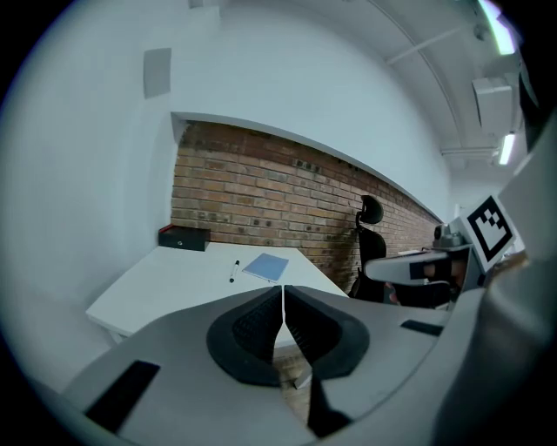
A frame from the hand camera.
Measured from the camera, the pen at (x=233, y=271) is 49.0 centimetres away.
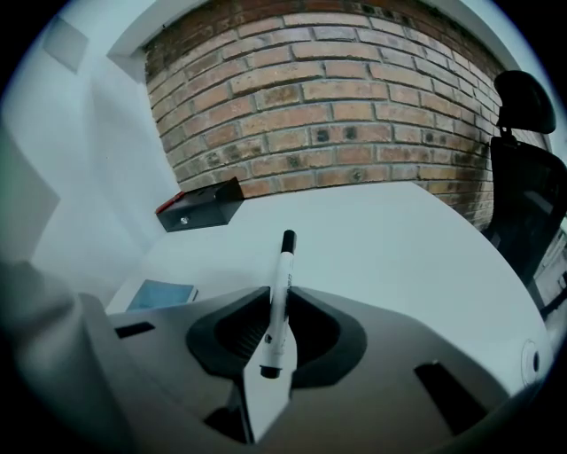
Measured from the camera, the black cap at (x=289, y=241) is 14.8 centimetres away.
